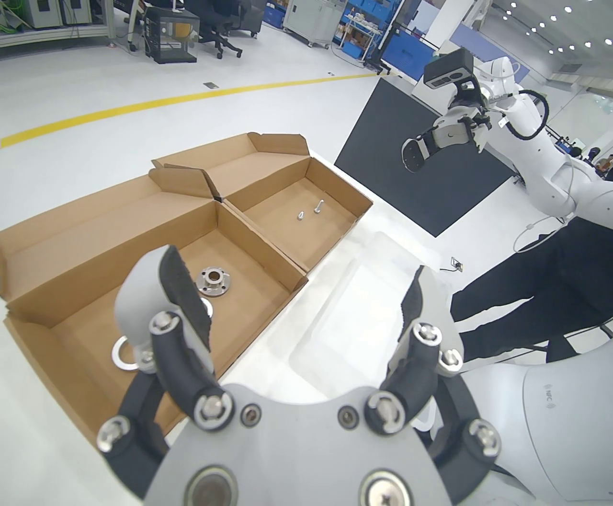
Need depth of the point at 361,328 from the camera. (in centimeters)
Depth: 44.2 centimeters.
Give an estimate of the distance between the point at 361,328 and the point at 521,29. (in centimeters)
Looks like 794.4 centimeters.
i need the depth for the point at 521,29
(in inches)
Looks like 165.2 inches.
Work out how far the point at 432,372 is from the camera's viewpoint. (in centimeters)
Approximately 7.1 centimeters.
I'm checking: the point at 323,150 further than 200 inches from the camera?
No.
